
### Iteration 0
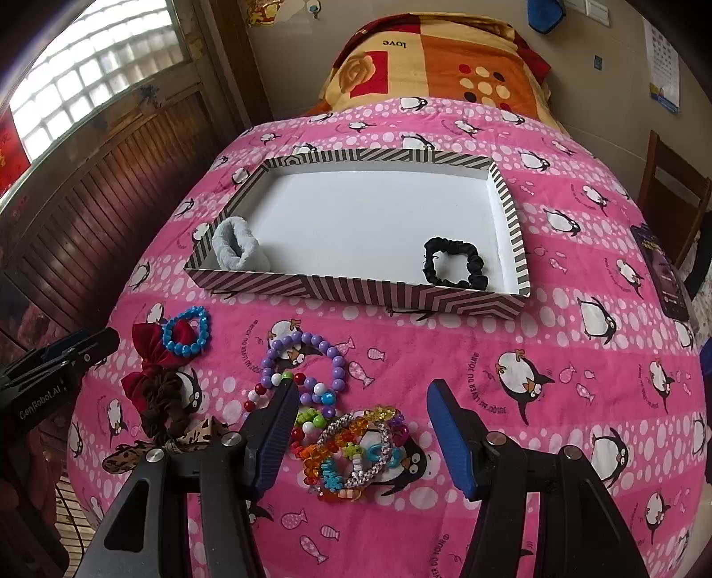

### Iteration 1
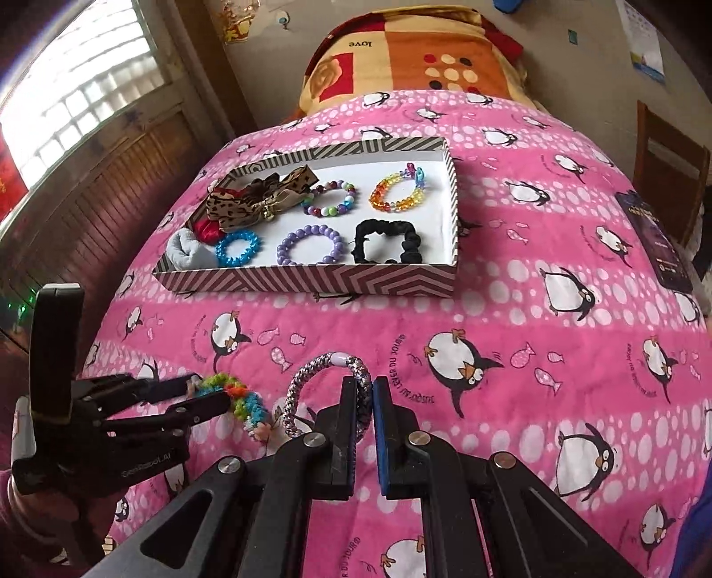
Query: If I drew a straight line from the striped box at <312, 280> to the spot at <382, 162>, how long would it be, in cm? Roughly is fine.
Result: 22cm.
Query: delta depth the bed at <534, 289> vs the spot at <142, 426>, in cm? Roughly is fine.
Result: 7cm.
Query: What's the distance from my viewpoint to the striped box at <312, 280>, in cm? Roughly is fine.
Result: 21cm.
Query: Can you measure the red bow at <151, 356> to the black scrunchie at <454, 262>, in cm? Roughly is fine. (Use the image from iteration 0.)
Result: 31cm.
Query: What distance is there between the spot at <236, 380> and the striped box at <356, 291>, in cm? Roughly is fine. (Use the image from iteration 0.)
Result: 13cm.
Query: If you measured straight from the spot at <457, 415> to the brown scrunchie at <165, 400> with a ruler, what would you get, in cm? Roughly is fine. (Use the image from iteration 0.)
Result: 22cm.
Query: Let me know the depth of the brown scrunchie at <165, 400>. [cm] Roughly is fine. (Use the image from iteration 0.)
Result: 18cm.
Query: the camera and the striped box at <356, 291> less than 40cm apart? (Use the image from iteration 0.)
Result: Yes.
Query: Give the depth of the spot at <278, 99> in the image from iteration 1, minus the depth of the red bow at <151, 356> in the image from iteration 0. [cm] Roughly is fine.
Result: 43cm.
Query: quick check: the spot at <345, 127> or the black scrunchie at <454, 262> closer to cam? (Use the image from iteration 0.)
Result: The black scrunchie at <454, 262>.
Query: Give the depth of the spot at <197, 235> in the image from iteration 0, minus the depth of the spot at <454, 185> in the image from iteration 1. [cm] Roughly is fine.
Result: 11cm.
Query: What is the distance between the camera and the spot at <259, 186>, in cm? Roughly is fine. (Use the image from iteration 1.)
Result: 31cm.
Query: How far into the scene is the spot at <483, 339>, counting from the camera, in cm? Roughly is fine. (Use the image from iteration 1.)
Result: 17cm.
